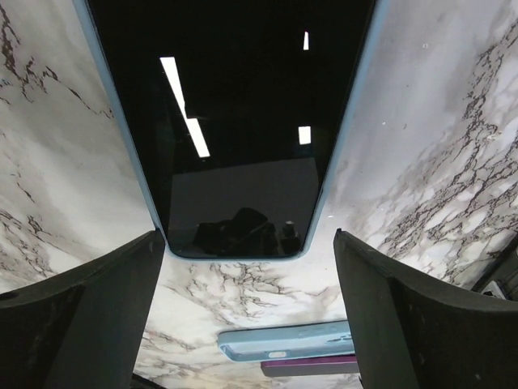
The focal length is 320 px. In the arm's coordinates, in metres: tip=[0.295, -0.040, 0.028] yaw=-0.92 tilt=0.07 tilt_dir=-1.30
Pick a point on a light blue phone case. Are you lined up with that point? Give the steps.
Light blue phone case: pixel (107, 76)
Spot straight below the gripper: (247, 232)
Gap right in the picture: about -0.036 m
Gap up in the picture: about 0.081 m
Picture right, in the arm's axes = (cos(yaw), sin(yaw)) = (cos(-0.92), sin(-0.92)) = (0.606, -0.796)
Picture up, in the arm's axes = (-sin(yaw), cos(yaw)) = (0.796, 0.606)
Move = gap right * picture right + gap up * picture up = -0.036 * (0.606, -0.796) + 0.081 * (0.796, 0.606) = (0.043, 0.078) m
Goal = tip + move = (0.295, -0.040) + (0.043, 0.078) = (0.338, 0.038) m
Length of the move = sqrt(0.043^2 + 0.078^2) = 0.089 m
Lined up (within 0.02 m)? 0.089 >= 0.02, so no
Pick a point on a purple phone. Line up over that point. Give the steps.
Purple phone: pixel (341, 364)
Spot straight below the gripper: (247, 232)
Gap right in the picture: about 0.107 m
Gap up in the picture: about -0.324 m
Picture right, in the arm's axes = (cos(yaw), sin(yaw)) = (cos(-0.92), sin(-0.92)) = (0.606, -0.796)
Picture up, in the arm's axes = (-sin(yaw), cos(yaw)) = (0.796, 0.606)
Move = gap right * picture right + gap up * picture up = 0.107 * (0.606, -0.796) + (-0.324) * (0.796, 0.606) = (-0.193, -0.282) m
Goal = tip + move = (0.295, -0.040) + (-0.193, -0.282) = (0.102, -0.322) m
Length of the move = sqrt((-0.193)^2 + (-0.282)^2) = 0.342 m
Lined up to begin with (within 0.02 m)? 0.342 >= 0.02, so no
